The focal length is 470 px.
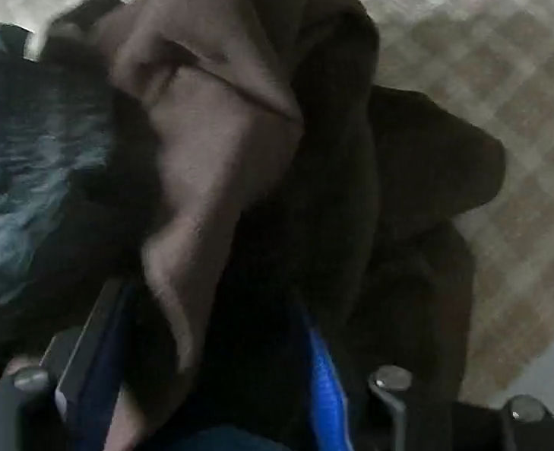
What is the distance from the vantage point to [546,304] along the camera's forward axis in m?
0.194

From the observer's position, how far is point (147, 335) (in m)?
0.116

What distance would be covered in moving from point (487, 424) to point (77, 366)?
7.6 centimetres

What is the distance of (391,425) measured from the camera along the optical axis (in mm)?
76

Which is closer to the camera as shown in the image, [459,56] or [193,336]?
[193,336]

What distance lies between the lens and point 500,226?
0.699 ft

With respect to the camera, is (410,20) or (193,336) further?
(410,20)

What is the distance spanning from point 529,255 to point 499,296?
0.083 feet

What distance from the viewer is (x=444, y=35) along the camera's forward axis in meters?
0.264

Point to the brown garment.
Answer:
(255, 88)

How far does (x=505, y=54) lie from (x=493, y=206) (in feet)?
0.338

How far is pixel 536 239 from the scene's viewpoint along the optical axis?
20.6 centimetres

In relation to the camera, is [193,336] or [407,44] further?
[407,44]

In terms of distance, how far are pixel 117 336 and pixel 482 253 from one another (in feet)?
0.573

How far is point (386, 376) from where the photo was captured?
83mm

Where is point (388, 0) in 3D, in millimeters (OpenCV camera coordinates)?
(79, -148, 283)

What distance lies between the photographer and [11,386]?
0.224 ft

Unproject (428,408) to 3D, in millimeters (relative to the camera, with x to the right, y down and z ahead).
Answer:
(26, 32, 74)
